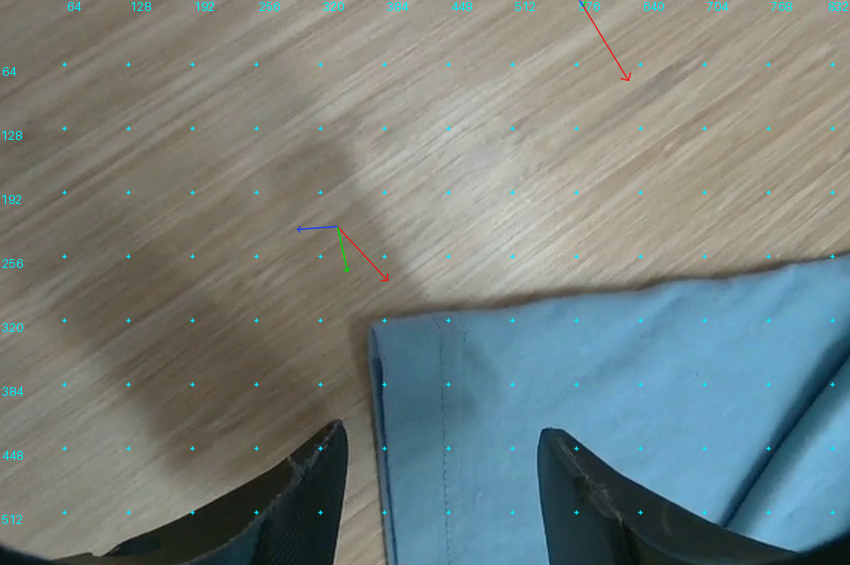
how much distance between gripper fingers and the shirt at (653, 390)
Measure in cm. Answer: 8 cm
